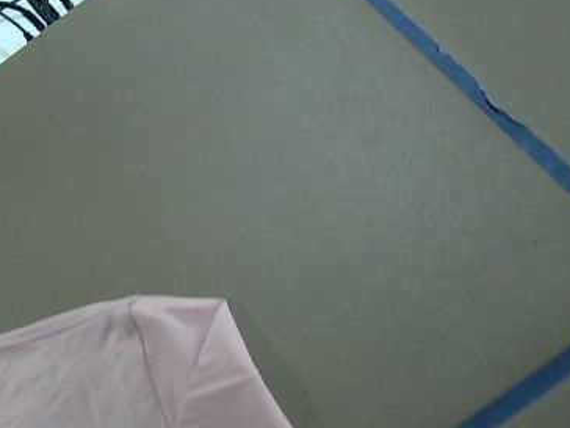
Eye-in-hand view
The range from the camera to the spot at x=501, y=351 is 338 mm.
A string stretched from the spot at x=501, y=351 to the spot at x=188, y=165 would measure 211 mm.
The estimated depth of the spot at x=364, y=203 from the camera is 395 mm.
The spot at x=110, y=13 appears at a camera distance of 526 mm.
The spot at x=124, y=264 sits 421 mm from the camera.
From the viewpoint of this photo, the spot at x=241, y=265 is 398 mm away.
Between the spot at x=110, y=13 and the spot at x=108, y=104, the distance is 83 mm.
